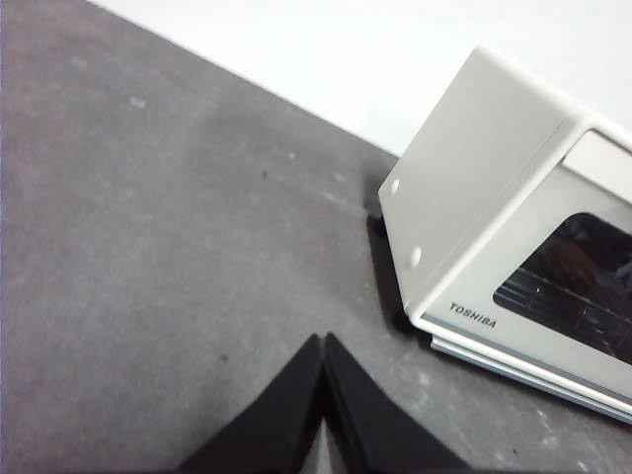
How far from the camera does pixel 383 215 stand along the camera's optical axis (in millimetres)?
460

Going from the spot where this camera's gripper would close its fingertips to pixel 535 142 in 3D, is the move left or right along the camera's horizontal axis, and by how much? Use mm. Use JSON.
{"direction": "right", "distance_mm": 129}

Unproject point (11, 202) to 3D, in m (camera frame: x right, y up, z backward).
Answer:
(-0.193, 0.022, -0.278)

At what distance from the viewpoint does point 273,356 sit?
11.15 inches

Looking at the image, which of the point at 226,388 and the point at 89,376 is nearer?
the point at 89,376

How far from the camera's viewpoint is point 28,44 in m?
0.446

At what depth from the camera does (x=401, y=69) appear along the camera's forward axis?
69.0cm

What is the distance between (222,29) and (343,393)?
0.678 m

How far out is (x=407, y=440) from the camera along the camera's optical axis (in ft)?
0.230

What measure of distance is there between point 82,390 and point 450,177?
287 mm

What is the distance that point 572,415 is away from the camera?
15.71 inches

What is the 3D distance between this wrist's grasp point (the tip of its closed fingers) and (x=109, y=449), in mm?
135

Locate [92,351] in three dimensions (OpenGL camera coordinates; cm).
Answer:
(-11.7, -5.7, -22.8)

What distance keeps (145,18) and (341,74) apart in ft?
0.961

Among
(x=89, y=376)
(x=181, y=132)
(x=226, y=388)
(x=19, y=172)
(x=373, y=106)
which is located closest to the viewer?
(x=89, y=376)

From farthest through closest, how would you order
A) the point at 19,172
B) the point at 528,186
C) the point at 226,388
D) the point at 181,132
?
the point at 181,132, the point at 19,172, the point at 528,186, the point at 226,388

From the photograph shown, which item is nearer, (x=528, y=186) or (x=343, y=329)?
(x=528, y=186)

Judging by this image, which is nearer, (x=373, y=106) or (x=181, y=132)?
(x=181, y=132)

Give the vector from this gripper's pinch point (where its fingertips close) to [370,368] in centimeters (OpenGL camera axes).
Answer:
(3.2, -6.3, -19.5)

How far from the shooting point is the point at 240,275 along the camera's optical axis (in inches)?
12.95

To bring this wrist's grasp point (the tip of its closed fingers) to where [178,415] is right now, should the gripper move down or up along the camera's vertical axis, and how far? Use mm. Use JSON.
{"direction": "down", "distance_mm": 59}

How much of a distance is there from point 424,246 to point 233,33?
0.481 meters

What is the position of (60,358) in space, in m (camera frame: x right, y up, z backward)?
(-0.127, -0.059, -0.218)

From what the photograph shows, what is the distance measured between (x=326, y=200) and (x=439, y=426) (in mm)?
268

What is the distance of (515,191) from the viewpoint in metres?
0.279

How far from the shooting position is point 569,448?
1.173 ft

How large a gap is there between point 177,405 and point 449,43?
634 millimetres
